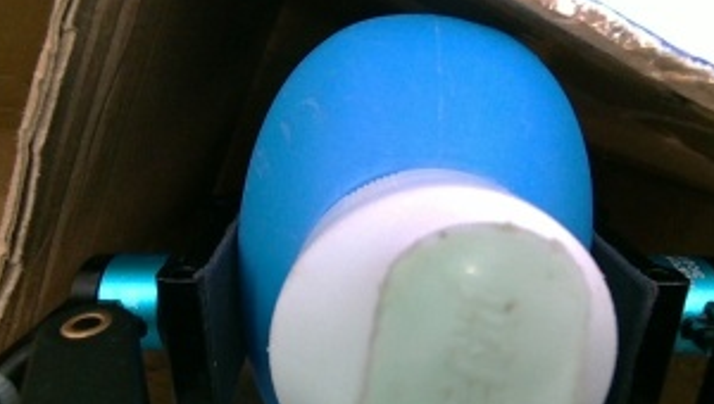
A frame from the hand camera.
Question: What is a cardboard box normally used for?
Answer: Storing or shipping things

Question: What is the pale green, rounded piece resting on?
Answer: The white cap

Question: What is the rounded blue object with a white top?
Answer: It is a blue plastic bottle with a white cap.

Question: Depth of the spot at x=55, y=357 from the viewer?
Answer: 6 centimetres

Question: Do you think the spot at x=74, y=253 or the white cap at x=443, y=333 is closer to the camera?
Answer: the white cap at x=443, y=333

